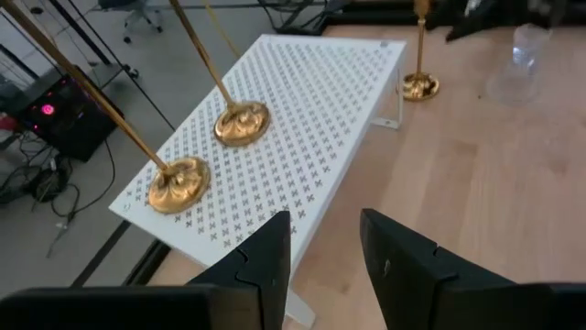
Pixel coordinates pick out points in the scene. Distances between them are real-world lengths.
Between the spot at (88,209) and the spot at (307,104), the distance is 194.2 cm.
The camera is separated from the spot at (309,206) by 25.0 cm.
Looking at the spot at (125,42) and the spot at (377,306), the one further back is the spot at (125,42).
The depth at the spot at (544,203) is 33.3 cm.
